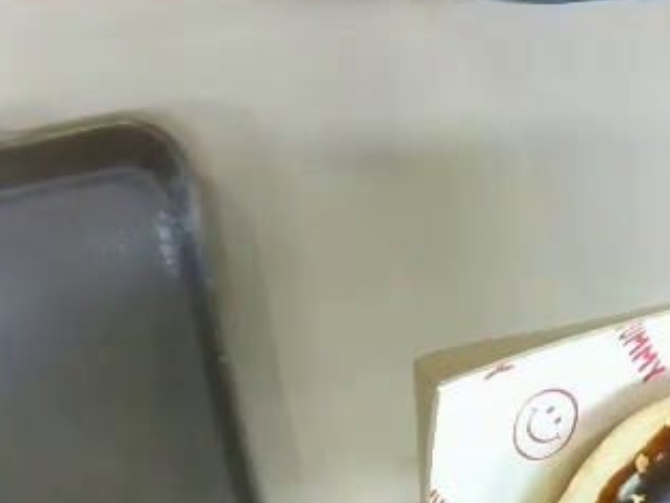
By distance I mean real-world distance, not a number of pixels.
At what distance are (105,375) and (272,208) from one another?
0.114m

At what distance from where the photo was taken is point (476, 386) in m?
0.145

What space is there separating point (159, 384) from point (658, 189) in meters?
0.258

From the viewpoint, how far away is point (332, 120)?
13.69 inches

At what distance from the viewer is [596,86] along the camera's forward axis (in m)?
0.345

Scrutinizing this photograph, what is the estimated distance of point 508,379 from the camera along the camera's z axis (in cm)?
14.6

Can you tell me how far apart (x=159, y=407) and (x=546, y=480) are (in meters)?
0.248

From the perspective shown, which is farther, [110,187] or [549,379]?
[110,187]

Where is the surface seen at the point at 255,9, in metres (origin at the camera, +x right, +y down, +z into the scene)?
(-0.037, -0.109, 0.339)

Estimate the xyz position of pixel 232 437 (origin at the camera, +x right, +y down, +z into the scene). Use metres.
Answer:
(-0.051, 0.089, 0.367)

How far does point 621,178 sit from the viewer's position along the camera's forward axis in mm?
352

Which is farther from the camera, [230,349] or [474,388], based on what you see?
[230,349]

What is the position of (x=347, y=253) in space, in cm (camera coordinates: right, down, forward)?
(0.6, 0.1, 35.8)

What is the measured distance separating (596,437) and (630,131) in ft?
0.761

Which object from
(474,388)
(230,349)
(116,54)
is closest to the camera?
(474,388)

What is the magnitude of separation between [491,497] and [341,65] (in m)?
0.236

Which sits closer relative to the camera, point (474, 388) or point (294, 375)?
point (474, 388)

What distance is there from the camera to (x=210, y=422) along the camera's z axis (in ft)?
1.200

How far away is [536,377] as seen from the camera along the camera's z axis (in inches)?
5.82

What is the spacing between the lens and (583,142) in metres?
0.350

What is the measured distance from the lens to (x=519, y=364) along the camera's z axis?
0.479ft

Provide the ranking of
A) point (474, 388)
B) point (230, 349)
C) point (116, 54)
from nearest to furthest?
point (474, 388), point (116, 54), point (230, 349)
